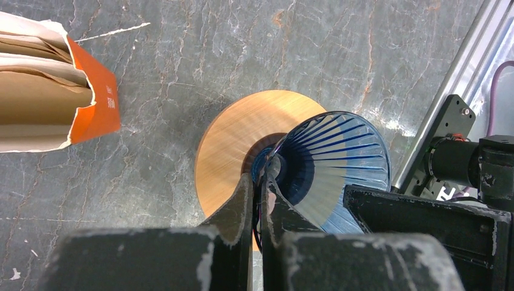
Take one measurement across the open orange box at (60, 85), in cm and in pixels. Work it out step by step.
Actual size ~ 5.6 cm
Edge pixels: (60, 24), (60, 148)
Size in the image = 148 - 24 = 124 px
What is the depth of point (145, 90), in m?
0.250
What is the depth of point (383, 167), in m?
0.170
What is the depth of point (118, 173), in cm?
25.0
